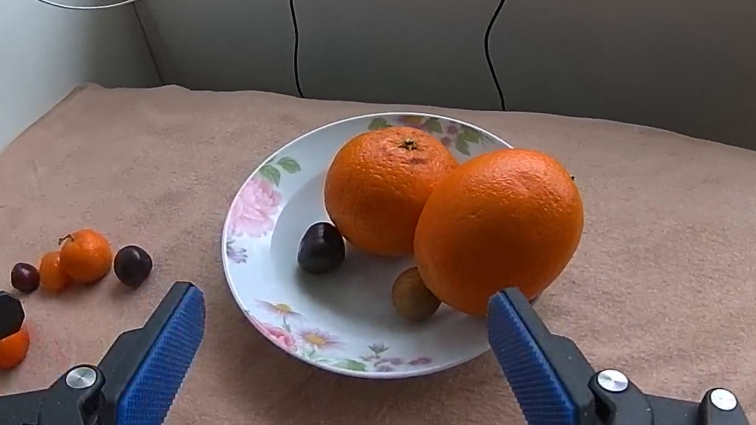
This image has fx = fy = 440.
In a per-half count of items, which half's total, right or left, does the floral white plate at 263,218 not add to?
right
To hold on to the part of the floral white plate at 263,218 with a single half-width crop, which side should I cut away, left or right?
right
